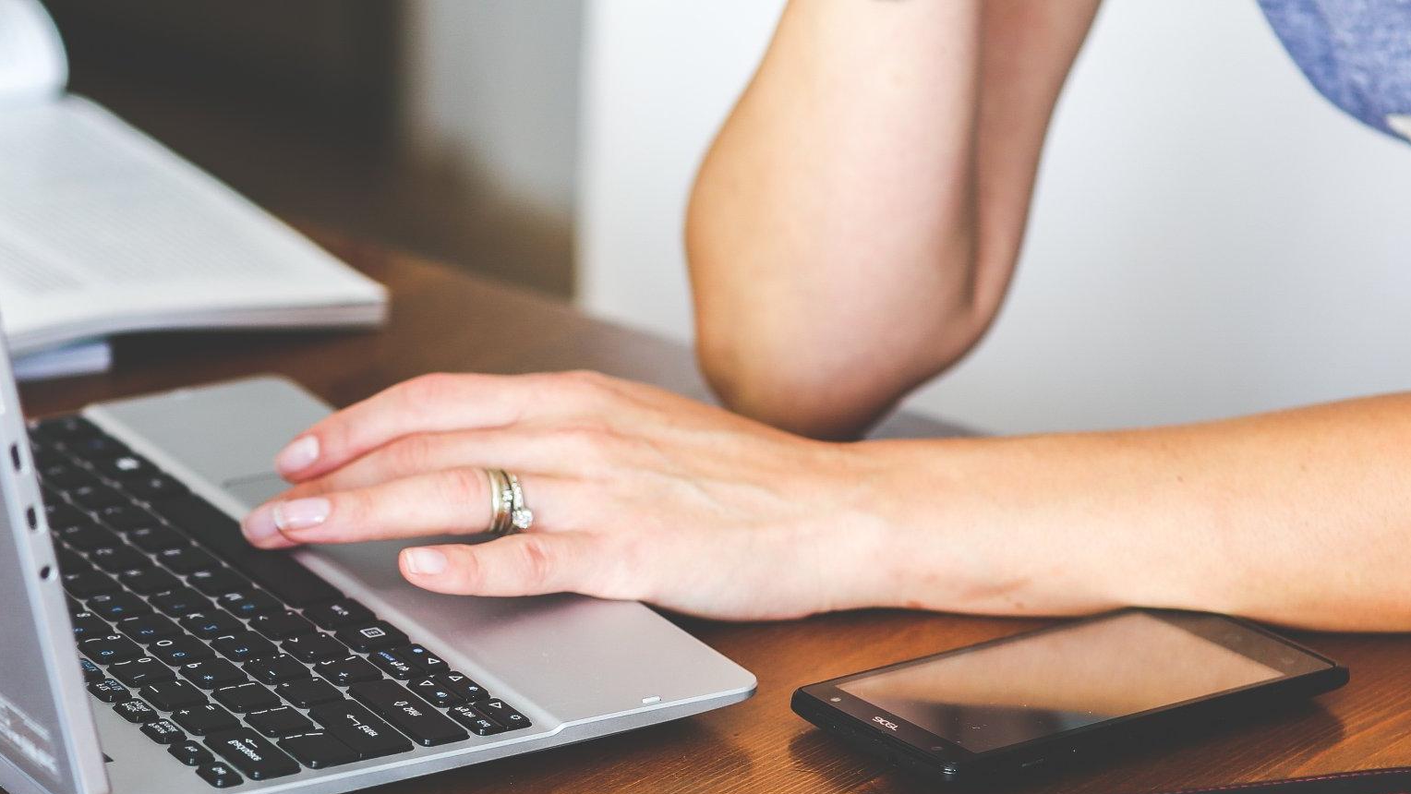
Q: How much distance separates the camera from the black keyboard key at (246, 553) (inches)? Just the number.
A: 30.7
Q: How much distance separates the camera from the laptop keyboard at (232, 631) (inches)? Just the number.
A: 28.6
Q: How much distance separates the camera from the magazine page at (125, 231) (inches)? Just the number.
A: 41.4
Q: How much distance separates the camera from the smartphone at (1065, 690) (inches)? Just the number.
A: 27.8
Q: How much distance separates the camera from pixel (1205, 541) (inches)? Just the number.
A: 29.7
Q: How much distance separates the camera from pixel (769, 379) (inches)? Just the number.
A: 36.5
